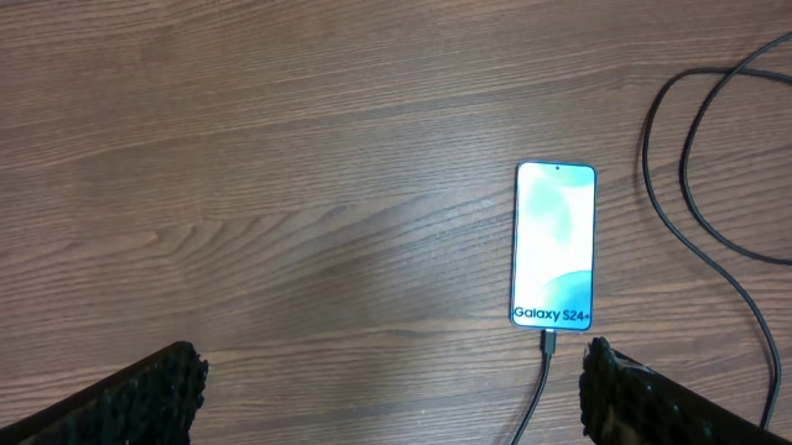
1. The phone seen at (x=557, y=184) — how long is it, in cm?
15.8 cm.
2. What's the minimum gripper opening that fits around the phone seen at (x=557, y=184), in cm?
7.4 cm.
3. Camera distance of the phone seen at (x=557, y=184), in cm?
38.6 cm.
